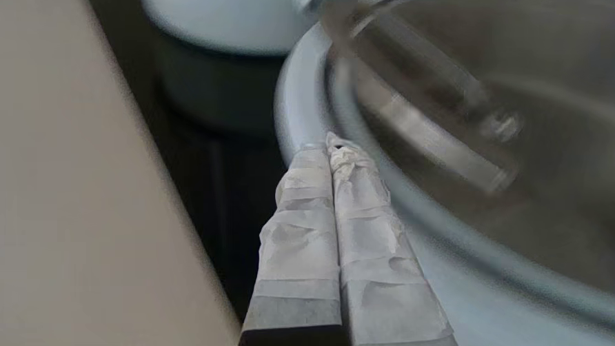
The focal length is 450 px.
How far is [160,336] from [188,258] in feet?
0.182

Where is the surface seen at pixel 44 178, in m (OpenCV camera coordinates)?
(-0.209, 0.004, 0.344)

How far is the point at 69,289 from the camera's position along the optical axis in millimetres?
274

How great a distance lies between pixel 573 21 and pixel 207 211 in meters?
0.330

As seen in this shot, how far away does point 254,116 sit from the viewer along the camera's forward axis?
40.9 cm

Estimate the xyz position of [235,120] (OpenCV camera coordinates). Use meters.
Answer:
(-0.066, -0.047, 0.403)

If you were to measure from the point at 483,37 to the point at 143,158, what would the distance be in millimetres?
304

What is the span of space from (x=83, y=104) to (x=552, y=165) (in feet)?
1.380

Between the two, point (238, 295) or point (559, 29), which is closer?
point (238, 295)

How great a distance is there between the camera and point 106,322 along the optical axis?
26.0 cm

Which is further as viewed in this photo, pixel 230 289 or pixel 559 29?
pixel 559 29

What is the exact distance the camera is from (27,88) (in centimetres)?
43.3

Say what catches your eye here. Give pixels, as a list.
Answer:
- handle [436, 126]

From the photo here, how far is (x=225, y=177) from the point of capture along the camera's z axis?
35.1 cm

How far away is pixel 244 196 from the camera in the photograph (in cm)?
33.7

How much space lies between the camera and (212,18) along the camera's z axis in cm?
46.7

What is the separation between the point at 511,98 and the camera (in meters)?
0.399

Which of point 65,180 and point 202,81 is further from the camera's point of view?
point 202,81
